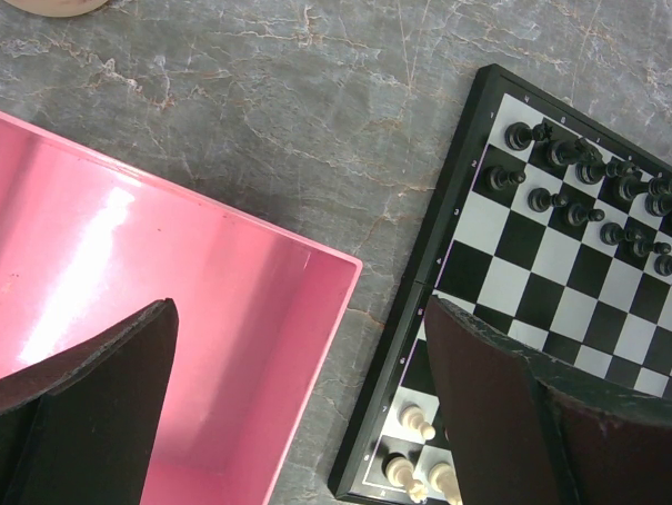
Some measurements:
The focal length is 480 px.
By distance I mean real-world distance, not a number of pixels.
Please give distance of the spot at x=113, y=245 from the spot at x=542, y=239. Answer in a sentence. -> My estimate is 0.26 metres.
At what distance from the camera does the spot at x=629, y=274 appear? Tell me briefly. -> 0.35 metres from the camera.
What is the Euclidean distance between the spot at x=629, y=274 and the spot at x=383, y=86? Tell me briefly. -> Approximately 0.22 metres.
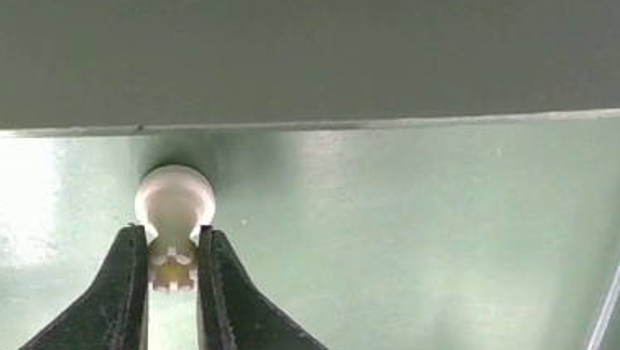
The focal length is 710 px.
Please give distance of the spot at x=137, y=99 from the spot at x=305, y=206. Answer in a sentence. -> My estimate is 0.08 metres.
At what distance from the camera does the spot at x=525, y=22 appear? Tell me briefly. -> 0.12 metres from the camera.
What is the Euclidean distance between the spot at x=370, y=105 and the spot at x=525, y=22? Tell me briefly. -> Approximately 0.04 metres.
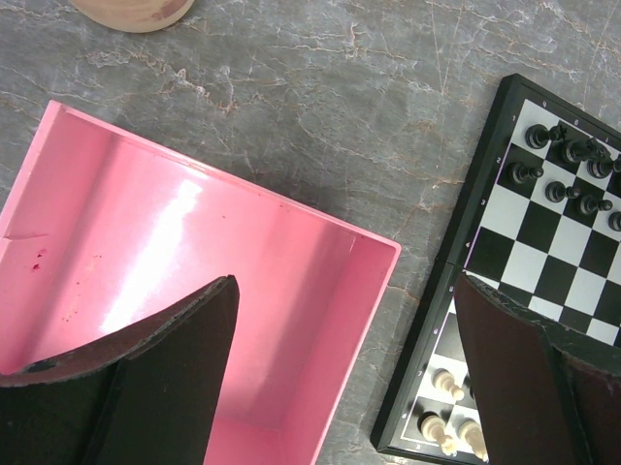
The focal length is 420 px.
Please give distance of the spot at x=538, y=247 from the spot at x=523, y=158. Answer in a sentence. -> My estimate is 0.07 metres.
At what distance from the camera does the spot at x=523, y=158 appear? Tell me briefly. -> 0.28 metres from the camera.
What is the Euclidean distance between the spot at x=76, y=354 and the spot at x=509, y=166? Tell me briefly. -> Approximately 0.28 metres.
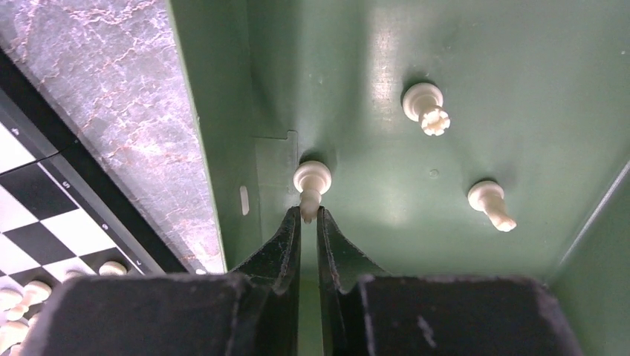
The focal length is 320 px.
Please give distance of the spot at x=415, y=109 from the spot at x=601, y=34. Answer in a sentence. -> My estimate is 0.08 metres.
At what distance from the camera does the spot at x=296, y=119 appear? Tell me briefly. -> 0.16 metres from the camera.
What is the Euclidean distance between the spot at x=76, y=179 and the spot at x=296, y=119? Tell me briefly. -> Approximately 0.12 metres.
